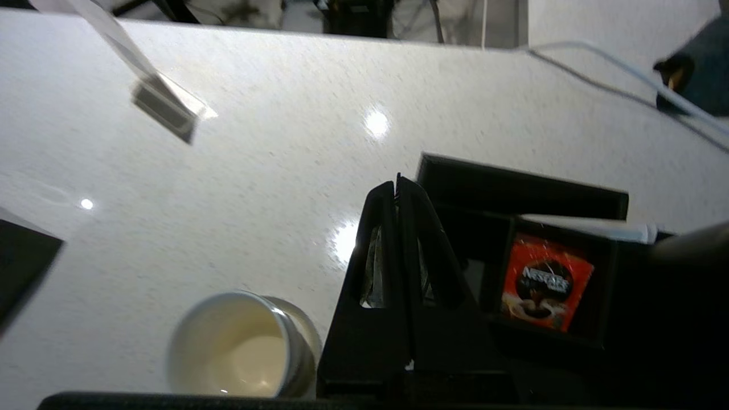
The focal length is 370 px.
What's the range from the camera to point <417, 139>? 41.1 cm.
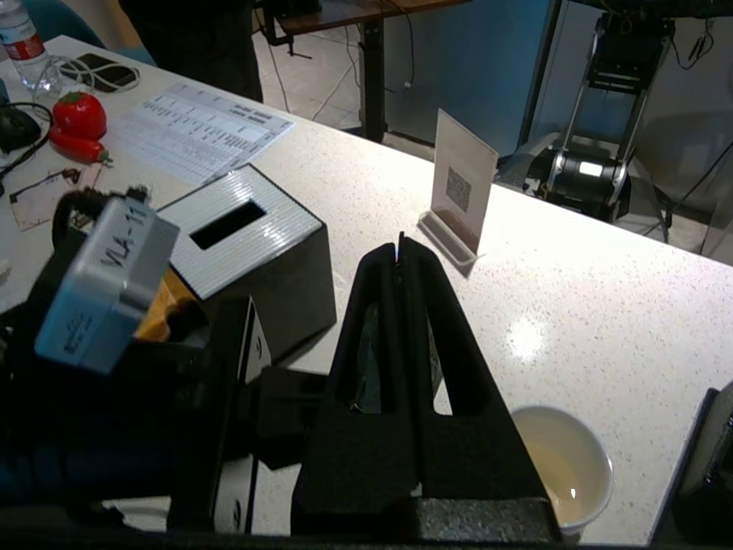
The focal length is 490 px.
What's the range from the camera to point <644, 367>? 51.3 cm.
